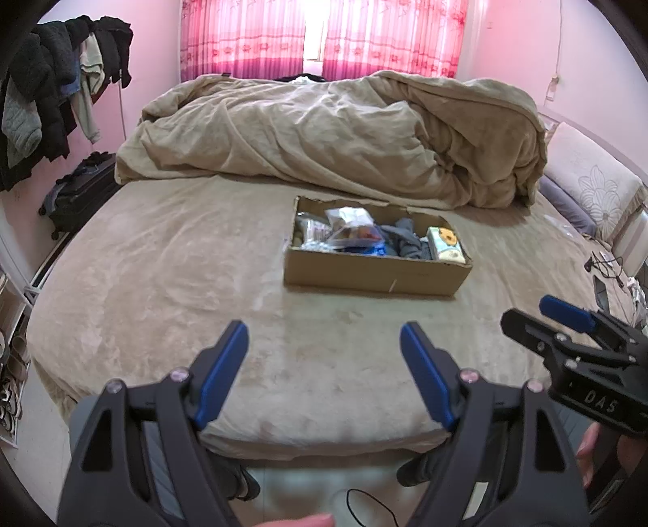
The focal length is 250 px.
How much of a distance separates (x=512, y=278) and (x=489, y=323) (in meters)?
0.156

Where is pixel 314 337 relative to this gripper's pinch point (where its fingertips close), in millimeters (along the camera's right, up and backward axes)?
(-9, -52, -150)

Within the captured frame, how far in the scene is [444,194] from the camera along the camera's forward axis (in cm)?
55.0

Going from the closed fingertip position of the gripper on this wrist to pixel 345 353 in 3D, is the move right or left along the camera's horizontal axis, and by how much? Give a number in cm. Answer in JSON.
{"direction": "right", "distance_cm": 2.7}

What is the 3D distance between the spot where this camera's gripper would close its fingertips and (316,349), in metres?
0.154

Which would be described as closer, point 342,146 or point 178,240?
point 178,240

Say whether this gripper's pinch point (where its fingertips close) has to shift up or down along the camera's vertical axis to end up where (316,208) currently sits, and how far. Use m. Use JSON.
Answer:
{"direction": "up", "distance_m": 0.118}

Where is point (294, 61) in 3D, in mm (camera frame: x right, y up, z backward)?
(-289, 2077, -1948)

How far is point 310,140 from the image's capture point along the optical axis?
1.577ft

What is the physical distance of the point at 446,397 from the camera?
6.8 cm

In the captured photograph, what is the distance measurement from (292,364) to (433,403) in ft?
0.671

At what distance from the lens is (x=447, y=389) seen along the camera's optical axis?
0.070 metres

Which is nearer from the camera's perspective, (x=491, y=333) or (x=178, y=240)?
(x=491, y=333)

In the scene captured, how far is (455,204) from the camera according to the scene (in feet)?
1.822

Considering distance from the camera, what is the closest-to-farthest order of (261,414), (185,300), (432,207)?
(261,414), (185,300), (432,207)

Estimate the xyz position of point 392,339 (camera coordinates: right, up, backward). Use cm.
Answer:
(8.7, -9.4, -28.9)

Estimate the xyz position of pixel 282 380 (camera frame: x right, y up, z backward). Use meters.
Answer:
(-0.042, -0.125, -0.243)

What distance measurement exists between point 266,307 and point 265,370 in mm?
81

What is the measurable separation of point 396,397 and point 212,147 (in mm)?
592

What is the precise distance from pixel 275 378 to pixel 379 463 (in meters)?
0.572

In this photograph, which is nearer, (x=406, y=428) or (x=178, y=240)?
(x=406, y=428)

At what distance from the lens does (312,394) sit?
0.779ft

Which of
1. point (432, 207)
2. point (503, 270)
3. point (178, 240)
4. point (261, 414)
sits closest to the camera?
point (261, 414)

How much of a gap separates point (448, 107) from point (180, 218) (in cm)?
59.9

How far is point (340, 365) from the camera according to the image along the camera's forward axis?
261mm

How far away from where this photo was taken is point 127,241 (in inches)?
13.69

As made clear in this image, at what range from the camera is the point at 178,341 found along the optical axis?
252 mm
